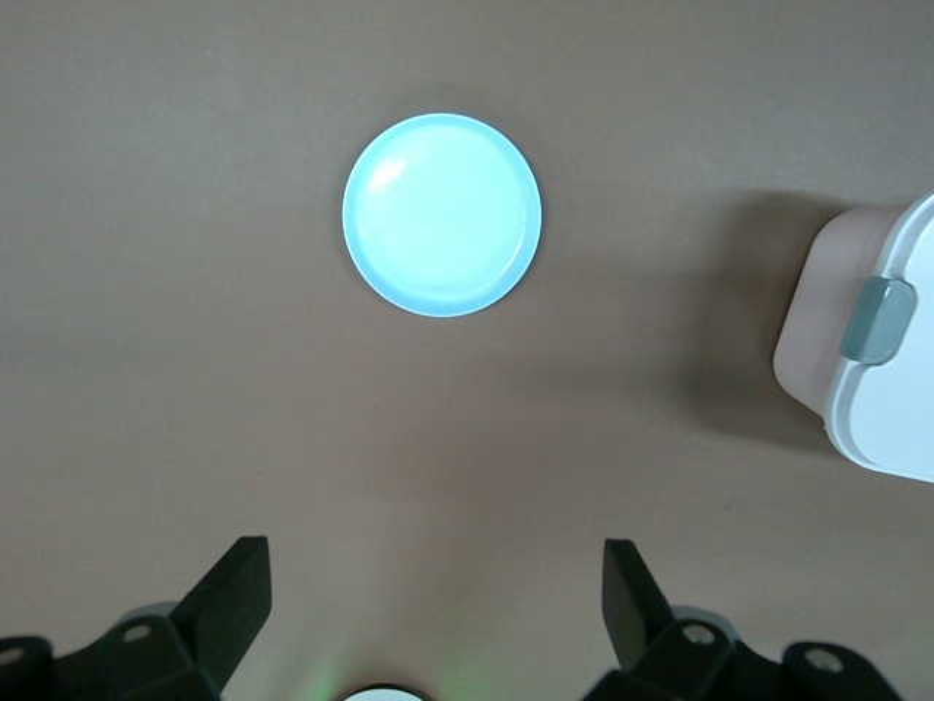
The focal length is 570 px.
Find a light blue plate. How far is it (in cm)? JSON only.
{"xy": [442, 203], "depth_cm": 53.8}
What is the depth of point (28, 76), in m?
0.503
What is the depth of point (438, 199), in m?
0.537
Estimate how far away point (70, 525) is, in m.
0.619
